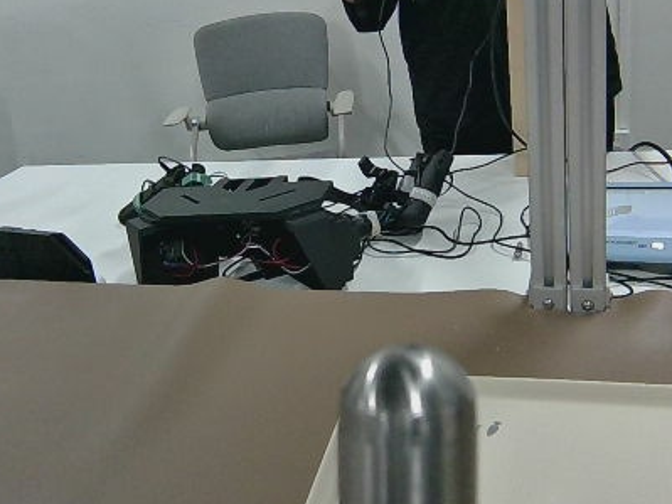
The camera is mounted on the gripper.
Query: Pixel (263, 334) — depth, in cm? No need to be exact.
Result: 73
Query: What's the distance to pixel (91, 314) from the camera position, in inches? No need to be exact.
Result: 32
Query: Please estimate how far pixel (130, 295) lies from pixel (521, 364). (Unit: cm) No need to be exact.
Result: 42
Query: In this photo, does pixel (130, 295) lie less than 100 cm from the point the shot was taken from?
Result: Yes
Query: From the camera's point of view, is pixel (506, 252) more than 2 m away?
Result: No
